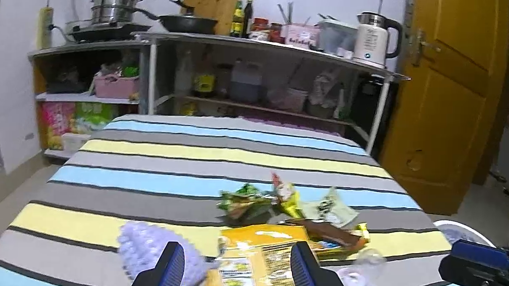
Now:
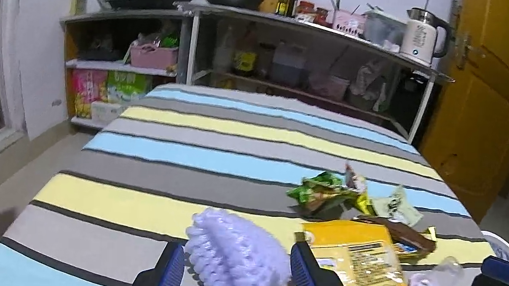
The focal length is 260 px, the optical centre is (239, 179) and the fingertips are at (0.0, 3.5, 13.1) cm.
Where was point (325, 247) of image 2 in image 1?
[239, 248]
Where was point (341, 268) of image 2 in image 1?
[254, 266]
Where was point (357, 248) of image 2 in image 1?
[271, 248]
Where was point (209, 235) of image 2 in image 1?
[132, 242]
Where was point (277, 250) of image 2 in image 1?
[192, 254]
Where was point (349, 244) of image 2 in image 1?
[264, 245]
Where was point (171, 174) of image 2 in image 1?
[120, 197]
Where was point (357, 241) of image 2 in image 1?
[273, 242]
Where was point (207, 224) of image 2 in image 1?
[129, 233]
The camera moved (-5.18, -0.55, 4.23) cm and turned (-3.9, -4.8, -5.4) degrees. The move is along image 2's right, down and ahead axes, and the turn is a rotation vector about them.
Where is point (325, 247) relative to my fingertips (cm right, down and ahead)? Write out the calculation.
Match in image 1: (239, 248)
Lens distortion: too large to triangulate
Estimated depth ≈ 18.9 cm
Right of the camera ≈ 6.7 cm
Down from the camera ≈ 5.2 cm
From the fingertips = (right, down, depth) − fingertips = (6.7, 5.2, 18.9) − (0.0, 3.5, 13.1) = (6.7, 1.7, 5.8) cm
Between the fingers? no
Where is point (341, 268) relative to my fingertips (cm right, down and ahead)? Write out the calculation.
Match in image 1: (254, 266)
Lens distortion: too large to triangulate
Estimated depth ≈ 17.8 cm
Right of the camera ≈ 7.7 cm
Down from the camera ≈ 6.7 cm
From the fingertips = (right, down, depth) − fingertips = (7.7, 6.7, 17.8) − (0.0, 3.5, 13.1) = (7.7, 3.2, 4.7) cm
Between the fingers? no
